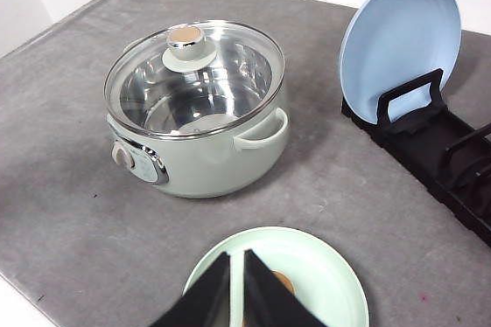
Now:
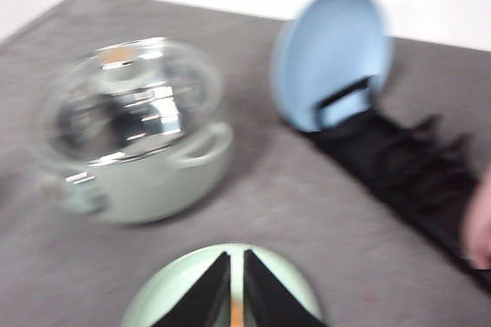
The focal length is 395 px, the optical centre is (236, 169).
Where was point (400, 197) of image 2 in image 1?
[463, 198]
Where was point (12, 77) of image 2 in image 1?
[79, 49]
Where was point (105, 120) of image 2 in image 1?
[170, 96]
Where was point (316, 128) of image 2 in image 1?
[377, 120]
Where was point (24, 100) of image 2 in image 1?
[90, 72]
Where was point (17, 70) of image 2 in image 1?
[84, 43]
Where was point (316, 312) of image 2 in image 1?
[362, 305]
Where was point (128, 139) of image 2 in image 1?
[191, 116]
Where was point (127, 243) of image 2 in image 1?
[182, 217]
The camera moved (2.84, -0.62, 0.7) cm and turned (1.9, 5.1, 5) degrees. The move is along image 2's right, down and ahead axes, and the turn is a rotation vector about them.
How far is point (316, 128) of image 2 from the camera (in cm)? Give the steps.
In image 1: (377, 120)
Lens distortion: small
Without the rotation = (377, 120) rotated by (-1.9, -5.1, -5) degrees = (334, 124)
Shift in x = 334 - 316 = 18 px
Pixels from centre = 334 - 236 = 98 px
Depth = (focal length × move right - pixels from centre × move ahead) / shift = (395 × 2.84 - 98 × 0.7) / 18 = (1121.8 - 68.6) / 18 = 1053.2 / 18 = 58.5 cm
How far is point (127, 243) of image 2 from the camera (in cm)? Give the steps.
In image 1: (182, 217)
Lens distortion: small
Without the rotation = (182, 217) rotated by (-1.9, -5.1, -5) degrees = (150, 237)
Shift in x = 150 - 127 = 23 px
Pixels from centre = 150 - 236 = -86 px
Depth = (focal length × move right - pixels from centre × move ahead) / shift = (395 × 2.84 - (-86) × 0.7) / 23 = (1121.8 - (-60.2)) / 23 = 1182 / 23 = 51.4 cm
